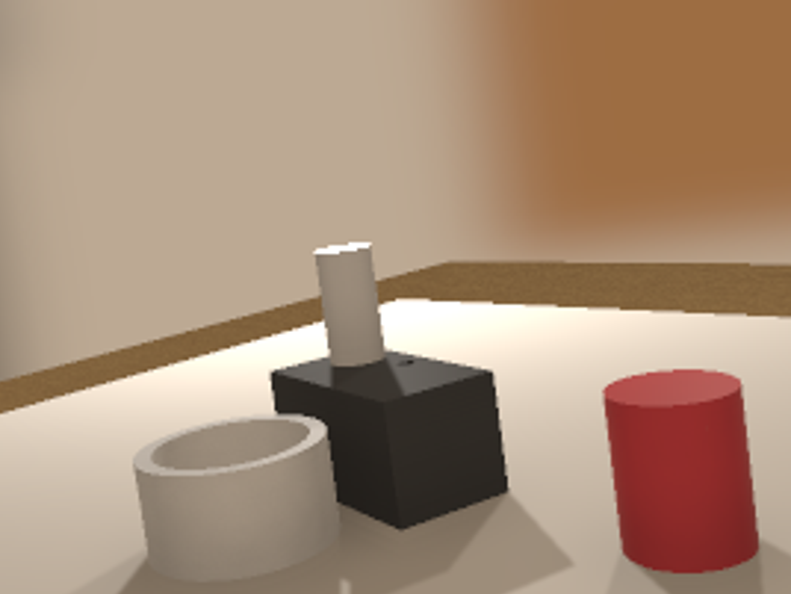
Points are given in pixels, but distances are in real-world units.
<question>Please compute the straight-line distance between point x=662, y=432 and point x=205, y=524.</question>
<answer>approx. 19.9 centimeters</answer>
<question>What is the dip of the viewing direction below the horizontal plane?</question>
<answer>approx. 9°</answer>
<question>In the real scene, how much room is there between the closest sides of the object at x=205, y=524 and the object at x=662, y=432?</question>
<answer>approx. 13.1 centimeters</answer>
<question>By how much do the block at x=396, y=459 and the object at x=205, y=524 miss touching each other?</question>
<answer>approx. 1.0 centimeters</answer>
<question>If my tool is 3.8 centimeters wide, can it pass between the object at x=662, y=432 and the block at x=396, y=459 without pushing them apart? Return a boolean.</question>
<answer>true</answer>
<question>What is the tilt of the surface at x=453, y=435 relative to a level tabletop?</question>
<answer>approx. 90°</answer>
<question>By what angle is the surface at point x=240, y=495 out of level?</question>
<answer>approx. 90°</answer>
